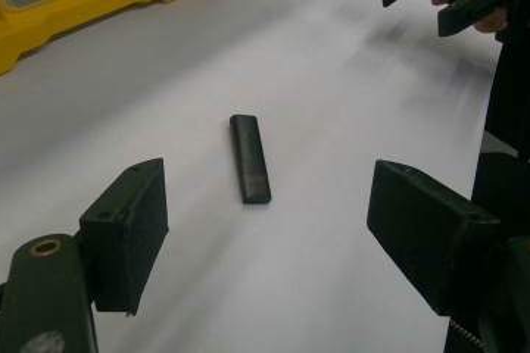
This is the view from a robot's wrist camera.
Tell me how wide the black stick at x=251, y=158 is. [mm]
=> 18 mm
The black stick at x=251, y=158 — depth? [mm]
=> 190 mm
